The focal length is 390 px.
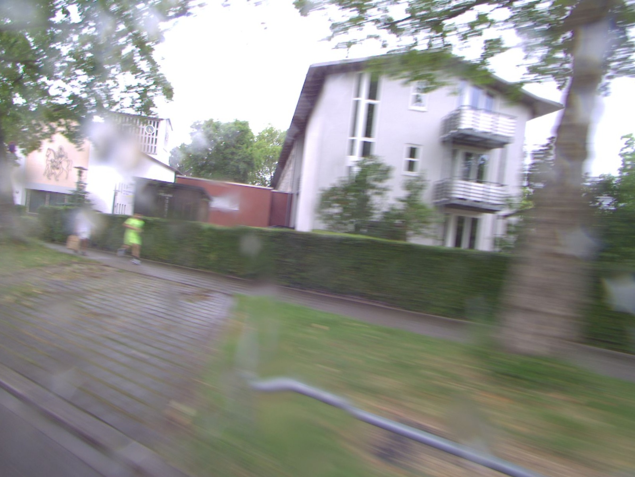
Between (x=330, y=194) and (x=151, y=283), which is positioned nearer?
(x=151, y=283)

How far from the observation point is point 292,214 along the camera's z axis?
27826mm

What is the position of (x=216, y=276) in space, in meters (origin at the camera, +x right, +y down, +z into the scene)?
(-3.07, 1.11, 11.68)

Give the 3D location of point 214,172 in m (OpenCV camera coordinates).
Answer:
(-13.79, -8.48, 51.91)

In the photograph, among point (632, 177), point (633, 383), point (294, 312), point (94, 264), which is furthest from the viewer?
point (94, 264)

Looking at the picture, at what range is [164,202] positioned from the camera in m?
16.4

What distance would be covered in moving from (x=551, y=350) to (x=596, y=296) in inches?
152

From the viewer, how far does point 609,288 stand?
728 centimetres

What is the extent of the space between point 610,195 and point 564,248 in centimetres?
538

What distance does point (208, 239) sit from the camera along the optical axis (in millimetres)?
11978

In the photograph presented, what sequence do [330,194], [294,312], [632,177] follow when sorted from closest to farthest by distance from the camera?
[294,312] → [632,177] → [330,194]

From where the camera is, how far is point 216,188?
85.2 ft

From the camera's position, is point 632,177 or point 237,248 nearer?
point 632,177

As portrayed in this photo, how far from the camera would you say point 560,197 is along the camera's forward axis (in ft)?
14.7

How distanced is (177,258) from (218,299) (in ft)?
17.4

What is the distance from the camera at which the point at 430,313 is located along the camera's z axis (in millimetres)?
8757

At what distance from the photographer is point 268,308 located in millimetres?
7197

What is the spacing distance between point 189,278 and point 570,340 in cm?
853

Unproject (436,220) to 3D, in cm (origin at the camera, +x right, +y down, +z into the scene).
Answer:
(544, -78, 1831)

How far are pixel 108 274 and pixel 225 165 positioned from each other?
39820 millimetres

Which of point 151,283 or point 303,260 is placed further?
point 303,260

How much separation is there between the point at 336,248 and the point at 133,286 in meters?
4.77

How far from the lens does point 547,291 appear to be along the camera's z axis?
4.48m
